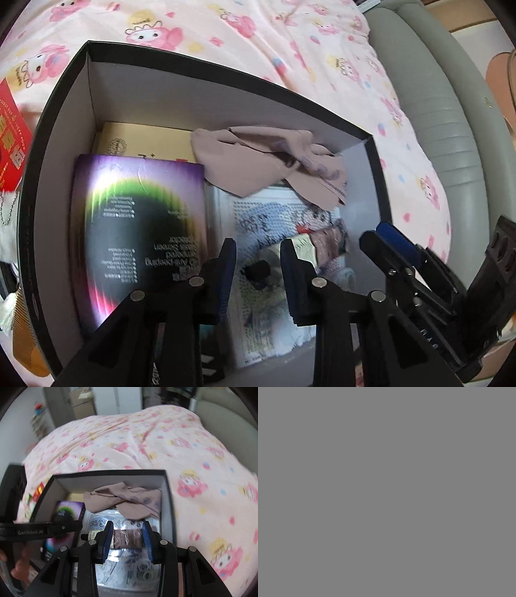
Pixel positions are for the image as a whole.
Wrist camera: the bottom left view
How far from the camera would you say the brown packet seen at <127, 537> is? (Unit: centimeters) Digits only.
16.1
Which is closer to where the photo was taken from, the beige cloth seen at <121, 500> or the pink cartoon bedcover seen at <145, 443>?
beige cloth
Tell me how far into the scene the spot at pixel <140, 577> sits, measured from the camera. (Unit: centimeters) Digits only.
12.9
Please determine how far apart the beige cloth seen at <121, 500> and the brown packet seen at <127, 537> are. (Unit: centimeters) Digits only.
8.6
